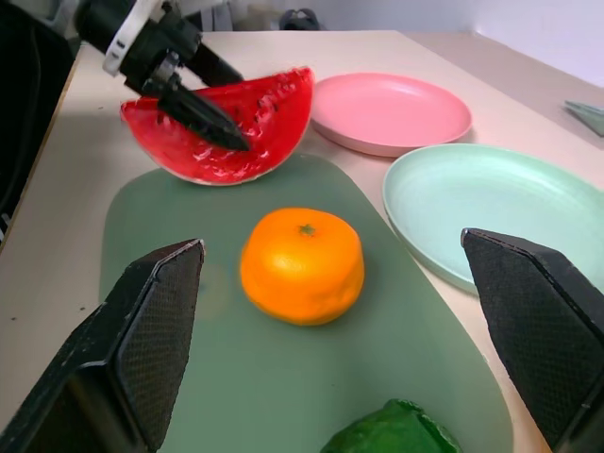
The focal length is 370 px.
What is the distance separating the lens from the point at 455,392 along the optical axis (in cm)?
20.2

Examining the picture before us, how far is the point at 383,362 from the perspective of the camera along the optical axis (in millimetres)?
212

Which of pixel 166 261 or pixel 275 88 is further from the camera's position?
pixel 275 88

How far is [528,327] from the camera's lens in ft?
0.24

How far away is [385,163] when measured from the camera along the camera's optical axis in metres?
0.37

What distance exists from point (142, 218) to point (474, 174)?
30.4 cm

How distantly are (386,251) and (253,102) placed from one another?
0.523ft

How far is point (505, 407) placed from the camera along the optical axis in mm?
198

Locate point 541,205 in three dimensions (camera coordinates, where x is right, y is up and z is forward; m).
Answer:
(0.216, 0.018, 0.328)

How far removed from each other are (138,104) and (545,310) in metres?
0.29

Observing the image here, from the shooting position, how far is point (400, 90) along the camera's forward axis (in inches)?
19.41

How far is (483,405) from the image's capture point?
0.646ft

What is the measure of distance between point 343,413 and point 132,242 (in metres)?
0.19

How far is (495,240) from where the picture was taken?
0.09 meters

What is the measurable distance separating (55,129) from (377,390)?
412 millimetres

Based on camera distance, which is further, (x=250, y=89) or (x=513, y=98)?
(x=513, y=98)

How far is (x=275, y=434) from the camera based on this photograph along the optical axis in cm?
18.1

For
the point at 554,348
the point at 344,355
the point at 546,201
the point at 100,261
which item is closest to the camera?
the point at 554,348

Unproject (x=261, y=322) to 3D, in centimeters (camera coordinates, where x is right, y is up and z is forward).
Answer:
(-2.2, -5.9, 22.7)

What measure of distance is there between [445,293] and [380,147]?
0.17 meters

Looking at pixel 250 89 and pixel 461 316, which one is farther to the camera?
pixel 250 89

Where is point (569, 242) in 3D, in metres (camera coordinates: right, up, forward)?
(0.215, -0.013, 0.292)

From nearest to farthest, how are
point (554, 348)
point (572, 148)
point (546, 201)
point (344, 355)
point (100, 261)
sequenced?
1. point (554, 348)
2. point (344, 355)
3. point (100, 261)
4. point (546, 201)
5. point (572, 148)
